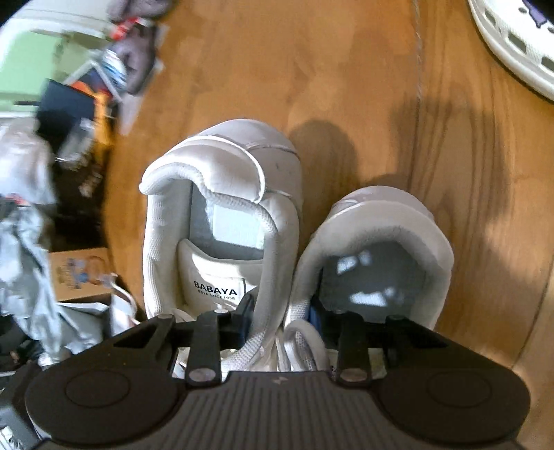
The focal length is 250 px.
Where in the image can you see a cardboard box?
(79, 273)

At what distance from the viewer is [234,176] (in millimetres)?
104

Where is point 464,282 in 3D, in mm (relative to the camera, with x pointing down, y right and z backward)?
(27, 115, -129)

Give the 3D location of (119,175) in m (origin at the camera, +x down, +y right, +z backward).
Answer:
(-0.135, -0.340, -0.466)

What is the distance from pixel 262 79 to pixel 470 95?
0.614ft

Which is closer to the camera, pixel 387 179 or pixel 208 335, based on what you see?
pixel 208 335

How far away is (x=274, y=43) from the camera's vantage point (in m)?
0.21

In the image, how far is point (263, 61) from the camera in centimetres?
21.8

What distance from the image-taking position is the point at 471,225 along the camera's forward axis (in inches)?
4.97

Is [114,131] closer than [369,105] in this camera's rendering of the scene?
No

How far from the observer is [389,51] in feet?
0.47

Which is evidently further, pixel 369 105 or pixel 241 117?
pixel 241 117

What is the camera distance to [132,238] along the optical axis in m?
0.42

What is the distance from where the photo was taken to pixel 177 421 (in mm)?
39

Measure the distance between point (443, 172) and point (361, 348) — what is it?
0.13 metres

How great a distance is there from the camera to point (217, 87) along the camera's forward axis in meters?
0.26

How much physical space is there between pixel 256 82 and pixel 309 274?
207 millimetres

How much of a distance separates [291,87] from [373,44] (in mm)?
83
